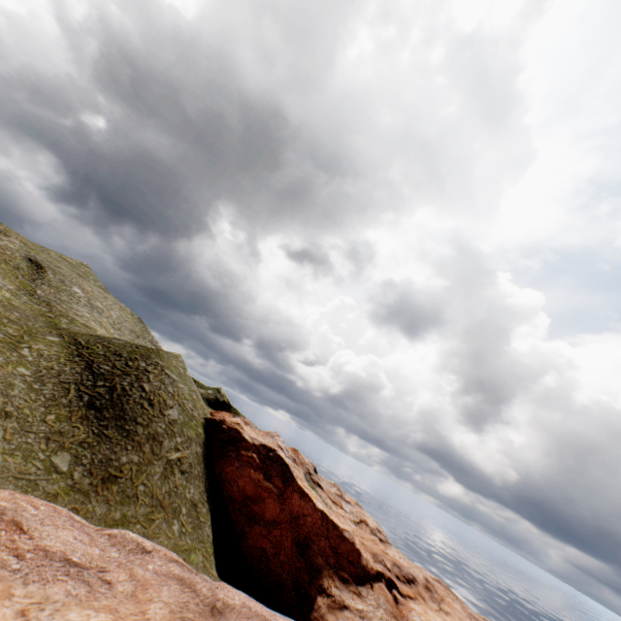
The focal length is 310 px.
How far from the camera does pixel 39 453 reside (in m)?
20.6

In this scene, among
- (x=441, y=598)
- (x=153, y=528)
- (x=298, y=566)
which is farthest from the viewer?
(x=441, y=598)

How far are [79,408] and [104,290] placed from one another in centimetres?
6293

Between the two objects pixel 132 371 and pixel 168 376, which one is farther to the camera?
pixel 168 376

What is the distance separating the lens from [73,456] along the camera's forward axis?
72.7 feet

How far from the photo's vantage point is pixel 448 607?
38.3 metres

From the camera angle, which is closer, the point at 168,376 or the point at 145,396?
the point at 145,396

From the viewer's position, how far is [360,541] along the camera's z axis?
37156 mm

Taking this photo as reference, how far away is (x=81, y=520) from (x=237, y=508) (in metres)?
16.5

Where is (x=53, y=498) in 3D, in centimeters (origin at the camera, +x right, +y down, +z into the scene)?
(-1578, 1155, 1909)

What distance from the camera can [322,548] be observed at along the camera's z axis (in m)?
32.0

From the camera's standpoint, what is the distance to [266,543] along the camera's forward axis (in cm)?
2973

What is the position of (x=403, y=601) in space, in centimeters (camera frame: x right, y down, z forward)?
(1017, 3191, 3409)

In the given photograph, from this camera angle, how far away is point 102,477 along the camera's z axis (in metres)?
22.4

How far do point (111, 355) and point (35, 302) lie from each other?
17482 mm

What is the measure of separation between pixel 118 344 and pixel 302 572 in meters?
30.0

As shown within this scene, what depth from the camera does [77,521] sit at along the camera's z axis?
1780 cm

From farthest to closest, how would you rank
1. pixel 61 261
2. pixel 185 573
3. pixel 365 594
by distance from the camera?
pixel 61 261 > pixel 365 594 > pixel 185 573

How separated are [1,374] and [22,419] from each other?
4.53 metres

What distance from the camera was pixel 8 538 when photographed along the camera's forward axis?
1409 cm

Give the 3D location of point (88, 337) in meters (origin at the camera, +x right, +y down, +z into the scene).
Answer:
(-25.30, 3.05, 35.44)

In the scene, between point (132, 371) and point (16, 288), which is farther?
point (16, 288)

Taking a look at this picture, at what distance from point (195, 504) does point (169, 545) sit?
5.24 m
